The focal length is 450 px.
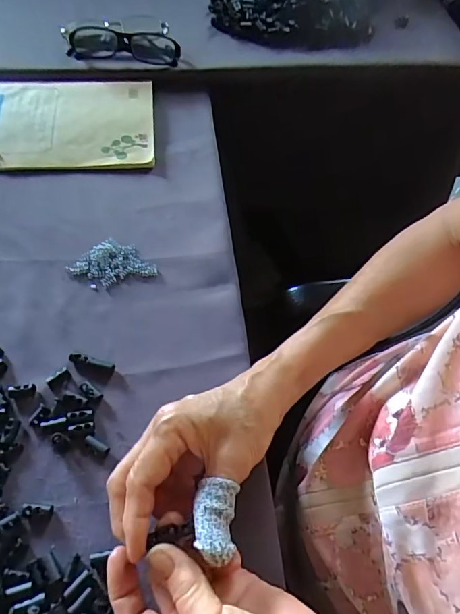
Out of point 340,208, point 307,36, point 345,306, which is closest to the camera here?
point 345,306

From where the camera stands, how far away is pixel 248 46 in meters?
0.60

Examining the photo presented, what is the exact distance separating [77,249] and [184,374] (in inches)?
6.31

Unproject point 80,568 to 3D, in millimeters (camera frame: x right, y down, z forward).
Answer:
(-93, 163, 278)

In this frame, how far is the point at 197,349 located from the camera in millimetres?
368

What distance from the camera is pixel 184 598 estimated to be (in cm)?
22.8

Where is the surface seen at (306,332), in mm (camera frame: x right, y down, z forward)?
(55, 18, 319)

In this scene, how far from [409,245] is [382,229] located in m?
0.47

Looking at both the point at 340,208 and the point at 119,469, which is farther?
the point at 340,208

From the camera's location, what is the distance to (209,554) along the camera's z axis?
232mm

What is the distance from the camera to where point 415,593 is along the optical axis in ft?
0.81

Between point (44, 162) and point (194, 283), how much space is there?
8.76 inches

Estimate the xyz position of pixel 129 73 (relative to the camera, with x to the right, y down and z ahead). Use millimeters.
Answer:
(-123, -286, 548)

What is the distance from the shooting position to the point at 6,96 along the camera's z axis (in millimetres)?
514

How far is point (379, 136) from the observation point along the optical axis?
608mm

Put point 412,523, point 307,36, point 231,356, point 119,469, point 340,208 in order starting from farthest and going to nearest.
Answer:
1. point 340,208
2. point 307,36
3. point 231,356
4. point 119,469
5. point 412,523

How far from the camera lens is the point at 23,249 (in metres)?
0.41

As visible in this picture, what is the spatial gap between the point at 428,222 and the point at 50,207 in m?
0.35

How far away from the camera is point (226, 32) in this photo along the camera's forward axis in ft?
1.98

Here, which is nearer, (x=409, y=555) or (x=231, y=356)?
(x=409, y=555)

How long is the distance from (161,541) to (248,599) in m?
0.06

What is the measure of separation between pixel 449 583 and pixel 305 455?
0.466 ft

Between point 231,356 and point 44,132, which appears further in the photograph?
point 44,132
